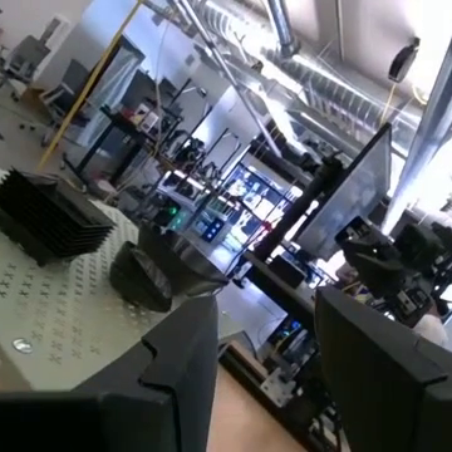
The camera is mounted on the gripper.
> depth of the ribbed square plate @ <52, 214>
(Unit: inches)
about 9.9 inches
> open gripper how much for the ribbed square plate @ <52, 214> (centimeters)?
about 7.1 centimeters
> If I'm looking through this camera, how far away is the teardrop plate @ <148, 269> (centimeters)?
about 33.4 centimeters
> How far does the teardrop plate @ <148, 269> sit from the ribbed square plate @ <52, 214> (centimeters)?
about 10.3 centimeters
